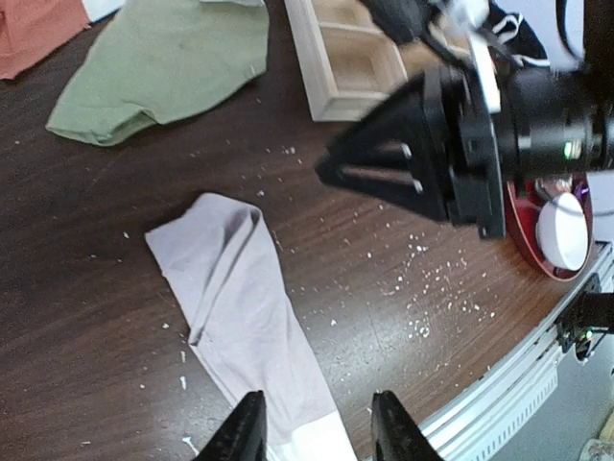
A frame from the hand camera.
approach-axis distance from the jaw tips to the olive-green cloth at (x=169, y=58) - 0.242m
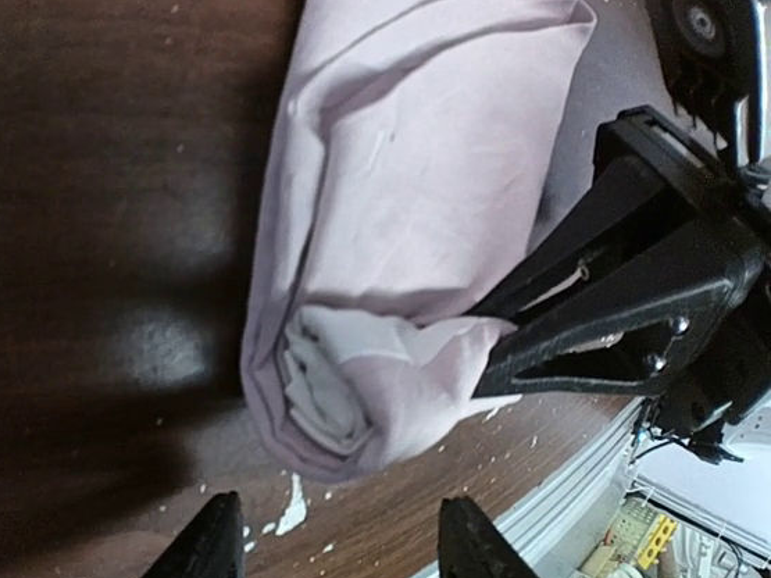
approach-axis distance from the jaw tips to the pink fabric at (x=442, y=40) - 0.056m
